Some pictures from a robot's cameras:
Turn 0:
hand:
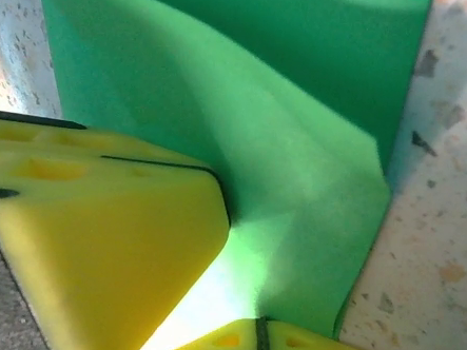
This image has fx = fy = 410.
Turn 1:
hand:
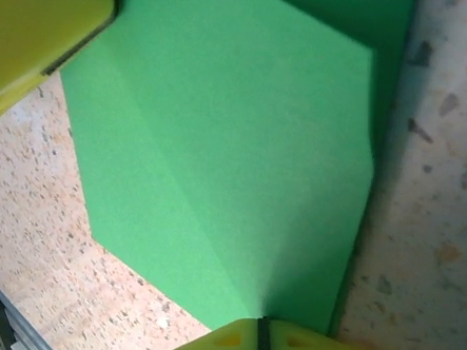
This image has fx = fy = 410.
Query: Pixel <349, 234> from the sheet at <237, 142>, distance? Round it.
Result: 0.03 metres
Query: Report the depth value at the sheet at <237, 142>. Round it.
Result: 0.08 metres
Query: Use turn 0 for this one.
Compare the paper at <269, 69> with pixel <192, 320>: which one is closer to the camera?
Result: the paper at <269, 69>
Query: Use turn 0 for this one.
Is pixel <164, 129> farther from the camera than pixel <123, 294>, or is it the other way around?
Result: pixel <164, 129>
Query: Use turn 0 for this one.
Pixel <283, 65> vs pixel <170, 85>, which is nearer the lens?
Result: pixel <283, 65>
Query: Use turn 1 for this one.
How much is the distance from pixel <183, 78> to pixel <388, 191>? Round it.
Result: 0.04 metres
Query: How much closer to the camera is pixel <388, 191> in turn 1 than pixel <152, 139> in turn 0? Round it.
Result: 0.03 metres
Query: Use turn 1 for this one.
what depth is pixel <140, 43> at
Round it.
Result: 0.09 metres
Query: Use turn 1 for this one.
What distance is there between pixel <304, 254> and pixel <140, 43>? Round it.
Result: 0.05 metres
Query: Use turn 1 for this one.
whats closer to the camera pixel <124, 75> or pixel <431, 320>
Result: pixel <431, 320>
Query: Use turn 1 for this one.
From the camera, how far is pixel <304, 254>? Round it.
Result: 0.08 metres
